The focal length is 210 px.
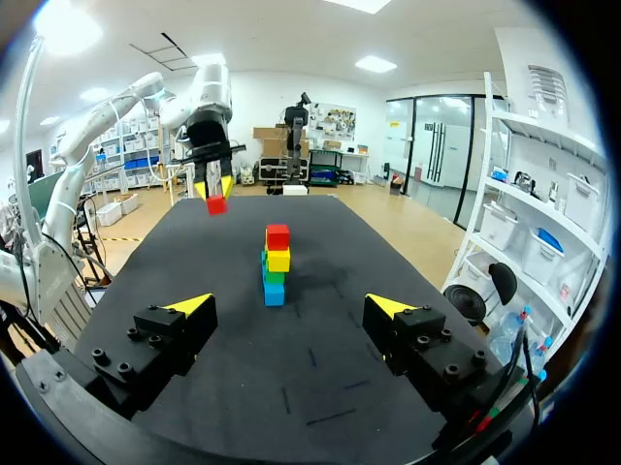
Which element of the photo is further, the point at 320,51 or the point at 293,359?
the point at 320,51

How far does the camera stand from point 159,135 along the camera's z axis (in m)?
3.188

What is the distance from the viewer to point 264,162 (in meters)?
3.756

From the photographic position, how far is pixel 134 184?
3.472 m

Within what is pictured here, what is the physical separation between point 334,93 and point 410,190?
2.832 meters

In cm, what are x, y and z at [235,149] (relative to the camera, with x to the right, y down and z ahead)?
(-11.8, -14.6, 36.4)

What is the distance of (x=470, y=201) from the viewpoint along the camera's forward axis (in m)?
2.502

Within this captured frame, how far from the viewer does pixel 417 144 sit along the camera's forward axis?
11.899 feet

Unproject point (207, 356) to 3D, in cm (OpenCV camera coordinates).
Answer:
(-11.8, 17.3, 21.1)

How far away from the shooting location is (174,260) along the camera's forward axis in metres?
0.396

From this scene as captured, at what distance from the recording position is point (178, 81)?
10.543 ft

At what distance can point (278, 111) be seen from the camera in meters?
3.958

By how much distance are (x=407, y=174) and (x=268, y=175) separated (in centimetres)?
305.6

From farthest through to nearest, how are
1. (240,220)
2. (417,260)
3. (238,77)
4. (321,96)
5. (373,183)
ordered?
(373,183) > (321,96) > (238,77) > (417,260) > (240,220)

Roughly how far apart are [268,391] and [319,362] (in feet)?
0.254

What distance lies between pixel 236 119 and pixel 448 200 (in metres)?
4.527

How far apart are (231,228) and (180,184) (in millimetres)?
3944

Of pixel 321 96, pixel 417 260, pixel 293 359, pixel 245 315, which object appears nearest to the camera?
pixel 293 359

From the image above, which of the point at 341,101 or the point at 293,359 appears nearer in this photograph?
the point at 293,359

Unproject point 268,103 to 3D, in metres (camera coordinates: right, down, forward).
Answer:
(-0.611, -2.637, 3.837)

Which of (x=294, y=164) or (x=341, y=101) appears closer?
(x=294, y=164)

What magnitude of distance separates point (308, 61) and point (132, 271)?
4.333 meters

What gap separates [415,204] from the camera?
3554mm
